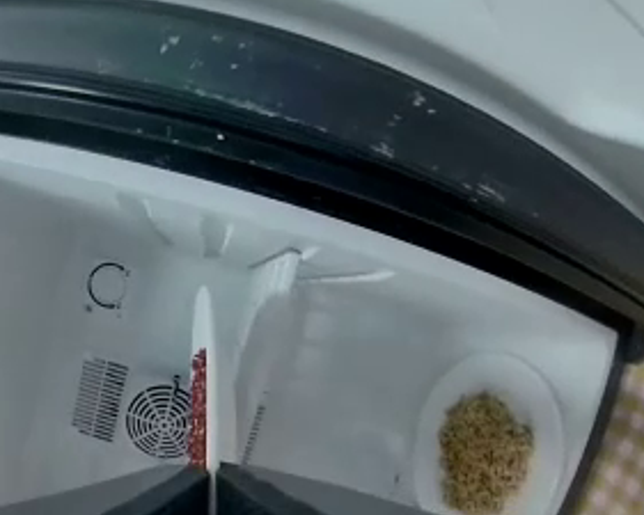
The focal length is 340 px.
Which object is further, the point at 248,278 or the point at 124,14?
the point at 248,278

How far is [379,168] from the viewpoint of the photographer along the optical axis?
0.347ft

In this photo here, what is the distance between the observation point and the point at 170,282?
315 mm

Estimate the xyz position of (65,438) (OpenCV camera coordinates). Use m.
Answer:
(-0.263, 0.193, 0.267)

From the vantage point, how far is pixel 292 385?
1.156 ft

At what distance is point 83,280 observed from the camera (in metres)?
0.287

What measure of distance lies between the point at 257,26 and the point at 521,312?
0.191 m

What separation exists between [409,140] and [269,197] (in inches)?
2.46

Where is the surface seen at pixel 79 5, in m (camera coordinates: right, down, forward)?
(-0.059, -0.071, 0.069)

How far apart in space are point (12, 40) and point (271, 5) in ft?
0.238

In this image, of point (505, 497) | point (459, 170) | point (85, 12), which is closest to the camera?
point (85, 12)

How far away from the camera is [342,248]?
6.30 inches

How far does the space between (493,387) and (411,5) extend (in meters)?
0.274

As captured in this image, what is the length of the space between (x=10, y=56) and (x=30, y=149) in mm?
59

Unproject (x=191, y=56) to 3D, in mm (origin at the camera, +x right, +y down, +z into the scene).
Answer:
(-30, -53, 80)

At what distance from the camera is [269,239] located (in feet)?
0.566

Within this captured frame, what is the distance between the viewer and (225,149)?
0.336ft

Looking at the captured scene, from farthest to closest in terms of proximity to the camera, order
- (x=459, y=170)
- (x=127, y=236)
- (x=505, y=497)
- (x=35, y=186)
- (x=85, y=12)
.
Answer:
1. (x=127, y=236)
2. (x=505, y=497)
3. (x=35, y=186)
4. (x=459, y=170)
5. (x=85, y=12)

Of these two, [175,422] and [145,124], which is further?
[175,422]

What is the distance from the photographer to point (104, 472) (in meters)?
0.276

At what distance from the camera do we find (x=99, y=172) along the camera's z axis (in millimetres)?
123

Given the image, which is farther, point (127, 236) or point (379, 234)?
point (127, 236)

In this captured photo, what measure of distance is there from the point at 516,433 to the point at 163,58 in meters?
0.301
